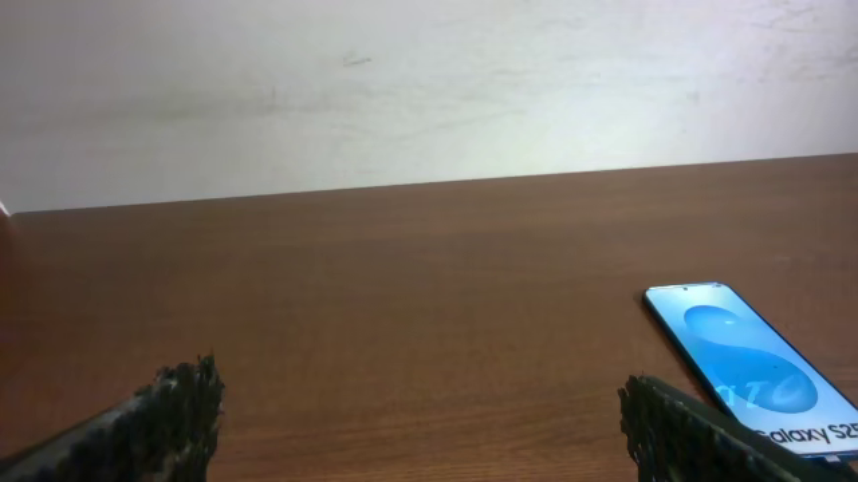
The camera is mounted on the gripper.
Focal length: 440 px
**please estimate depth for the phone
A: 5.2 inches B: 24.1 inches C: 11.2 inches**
C

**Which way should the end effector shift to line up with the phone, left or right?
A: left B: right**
B

